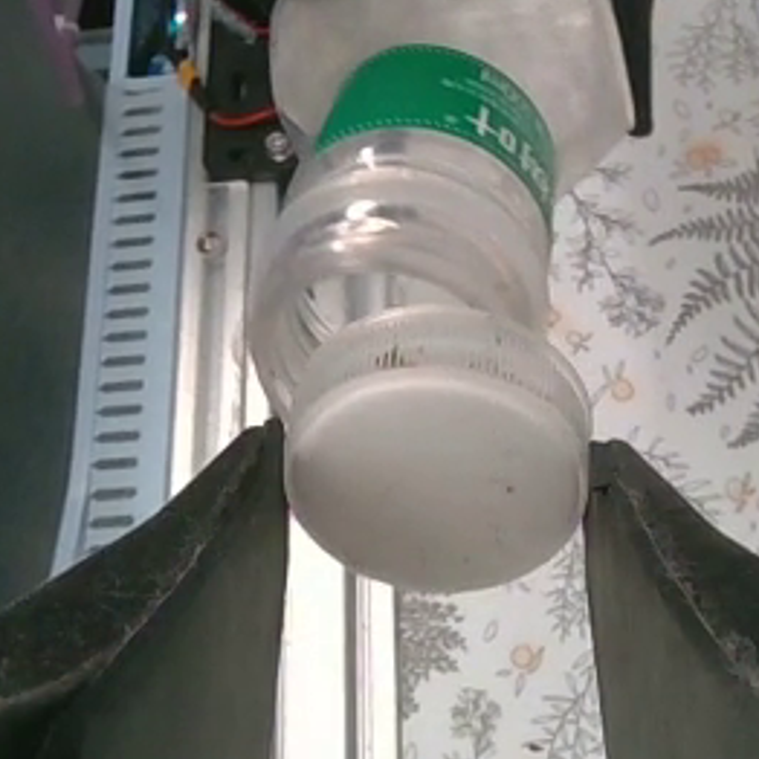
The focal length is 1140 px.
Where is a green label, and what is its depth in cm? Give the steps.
Position in the image: (412, 88)
Endpoints: (346, 86), (554, 150)
Size in the image = √((554 − 346)² + (150 − 86)²) = 218 px
Actual size ≈ 3.4 cm
Depth = focal length × actual size ÷ size in the image = 1140 × 3.4 ÷ 218 = 17.8 cm
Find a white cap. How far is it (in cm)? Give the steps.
Position in the image: (438, 421)
Endpoints: (288, 450), (586, 450)
Size in the image = 586 − 288 = 298 px
Actual size ≈ 3.6 cm
Depth = focal length × actual size ÷ size in the image = 1140 × 3.6 ÷ 298 = 13.8 cm
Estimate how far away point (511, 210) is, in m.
0.16
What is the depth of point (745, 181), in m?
0.47
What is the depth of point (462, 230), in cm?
15.7
